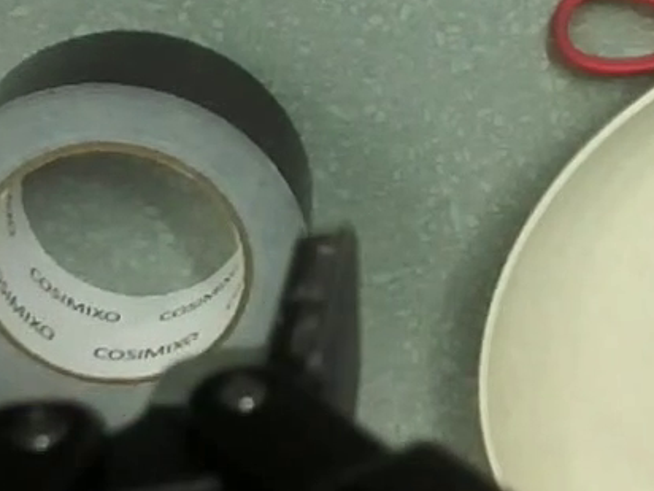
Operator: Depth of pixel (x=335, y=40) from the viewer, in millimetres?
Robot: Approximately 375 mm.
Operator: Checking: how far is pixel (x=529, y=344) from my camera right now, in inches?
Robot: It's roughly 16.0 in from the lens.
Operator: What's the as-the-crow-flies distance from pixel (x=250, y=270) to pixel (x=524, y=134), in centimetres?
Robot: 10.5 cm
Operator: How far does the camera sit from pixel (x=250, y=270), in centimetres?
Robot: The camera is 35.6 cm from pixel (x=250, y=270).
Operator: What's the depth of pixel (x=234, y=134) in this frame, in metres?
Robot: The camera is 0.336 m from pixel (x=234, y=134).
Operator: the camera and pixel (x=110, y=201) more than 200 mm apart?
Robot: Yes.
